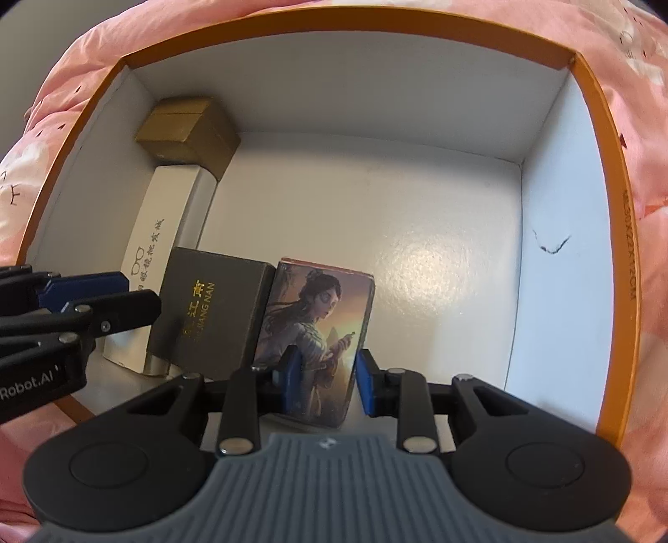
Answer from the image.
**Question:** What depth would a depth sensor at the camera report for the spot at column 409, row 365? Report lengths in centimetres.
**Answer:** 17.8

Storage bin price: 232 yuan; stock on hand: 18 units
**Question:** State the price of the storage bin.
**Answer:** The storage bin costs 232 yuan.

**Question:** What distance is the spot at column 514, row 44 from the camera at? Report lengths in centimetres.
**Answer:** 10.1

**Question:** What's the distance to the picture card box at column 322, row 330 from the camera position? Report lengths in centimetres.
**Answer:** 16.9

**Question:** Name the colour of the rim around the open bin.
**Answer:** Orange-brown

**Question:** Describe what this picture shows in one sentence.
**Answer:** A black robot gripper reaches into a white-lined bin with an orange-brown rim that holds four small boxes in a row, all resting on pink patterned fabric.

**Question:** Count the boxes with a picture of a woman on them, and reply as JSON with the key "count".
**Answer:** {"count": 1}

**Question:** For this image, determine the depth of the small dark scribble at column 552, row 251. Report lengths in centimetres.
**Answer:** 13.5

